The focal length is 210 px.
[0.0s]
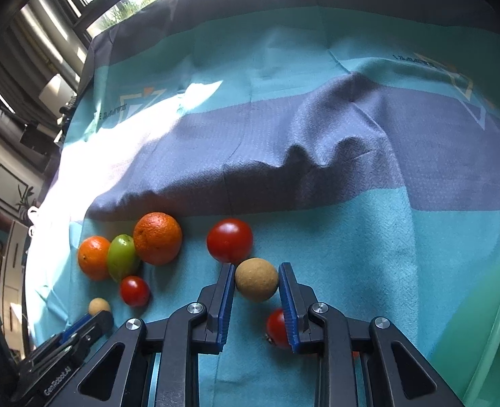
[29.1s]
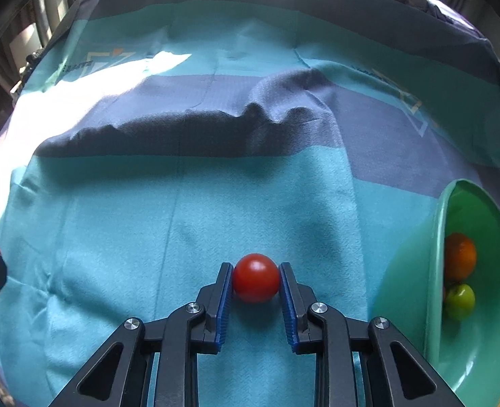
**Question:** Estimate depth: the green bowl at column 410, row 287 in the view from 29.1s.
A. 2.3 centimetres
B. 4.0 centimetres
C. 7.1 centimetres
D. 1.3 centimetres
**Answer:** C

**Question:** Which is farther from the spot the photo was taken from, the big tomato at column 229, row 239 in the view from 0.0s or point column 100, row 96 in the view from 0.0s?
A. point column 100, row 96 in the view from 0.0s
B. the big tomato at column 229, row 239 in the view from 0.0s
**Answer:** A

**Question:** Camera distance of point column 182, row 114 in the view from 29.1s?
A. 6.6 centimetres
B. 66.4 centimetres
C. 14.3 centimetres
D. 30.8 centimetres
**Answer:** C

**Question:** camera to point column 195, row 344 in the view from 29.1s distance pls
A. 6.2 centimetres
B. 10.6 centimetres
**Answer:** A

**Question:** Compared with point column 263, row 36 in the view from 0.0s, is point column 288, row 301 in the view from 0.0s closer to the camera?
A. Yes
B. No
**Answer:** A

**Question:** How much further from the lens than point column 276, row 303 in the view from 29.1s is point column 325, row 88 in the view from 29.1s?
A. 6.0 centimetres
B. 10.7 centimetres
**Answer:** B

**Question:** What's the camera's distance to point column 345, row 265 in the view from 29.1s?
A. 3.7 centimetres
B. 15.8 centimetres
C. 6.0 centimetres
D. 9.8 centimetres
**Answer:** D

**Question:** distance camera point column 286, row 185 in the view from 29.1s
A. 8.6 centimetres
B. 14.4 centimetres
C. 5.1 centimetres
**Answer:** B

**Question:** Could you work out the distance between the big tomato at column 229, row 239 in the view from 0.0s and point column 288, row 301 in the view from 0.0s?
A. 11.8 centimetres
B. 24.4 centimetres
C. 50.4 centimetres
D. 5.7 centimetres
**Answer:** D

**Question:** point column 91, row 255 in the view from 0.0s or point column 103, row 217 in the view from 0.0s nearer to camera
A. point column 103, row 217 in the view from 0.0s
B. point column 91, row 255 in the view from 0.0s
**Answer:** B

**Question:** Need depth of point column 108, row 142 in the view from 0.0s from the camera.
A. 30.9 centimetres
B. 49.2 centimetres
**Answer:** A

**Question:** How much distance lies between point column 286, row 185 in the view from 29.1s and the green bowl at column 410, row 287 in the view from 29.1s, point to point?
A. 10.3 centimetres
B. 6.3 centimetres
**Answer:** A

